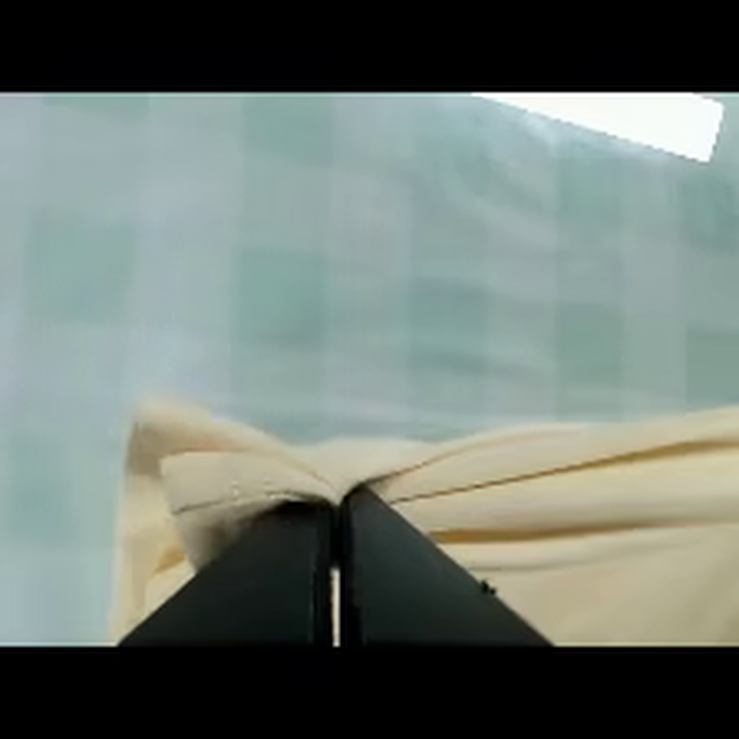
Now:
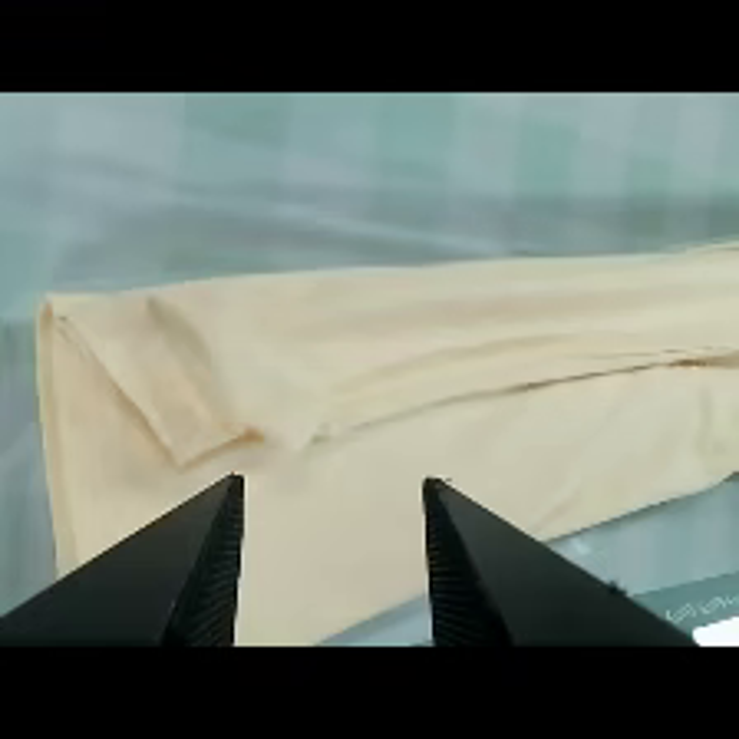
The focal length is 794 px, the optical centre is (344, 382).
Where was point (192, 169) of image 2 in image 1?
[266, 374]
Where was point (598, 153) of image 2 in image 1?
[676, 332]
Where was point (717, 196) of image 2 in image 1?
out of view
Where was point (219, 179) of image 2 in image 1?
[290, 381]
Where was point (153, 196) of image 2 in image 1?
[232, 398]
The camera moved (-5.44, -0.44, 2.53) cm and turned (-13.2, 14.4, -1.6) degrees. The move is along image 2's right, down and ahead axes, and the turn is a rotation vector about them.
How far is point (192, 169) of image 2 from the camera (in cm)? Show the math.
In image 1: (266, 374)
Lens distortion: small
With the camera's turn undone = (266, 374) rotated by (13.2, -14.4, 1.6) degrees = (51, 175)
Parallax in x = 51 − 192 = -141 px
Pixels from centre = 51 − 344 = -293 px
Depth = (focal length × move right − pixels from centre × move ahead) ÷ parallax = (794 × (-5.44) − (-293) × 2.53) ÷ (-141) = (-4319.36 − (-741.29)) ÷ (-141) = -3578.07 ÷ (-141) = 25.4 cm
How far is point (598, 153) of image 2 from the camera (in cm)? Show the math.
In image 1: (676, 332)
Lens distortion: small
With the camera's turn undone = (676, 332) rotated by (13.2, -14.4, 1.6) degrees = (471, 158)
Parallax in x = 471 − 598 = -127 px
Pixels from centre = 471 − 344 = 127 px
Depth = (focal length × move right − pixels from centre × move ahead) ÷ parallax = (794 × (-5.44) − 127 × 2.53) ÷ (-127) = (-4319.36 − 321.31) ÷ (-127) = -4640.67 ÷ (-127) = 36.5 cm
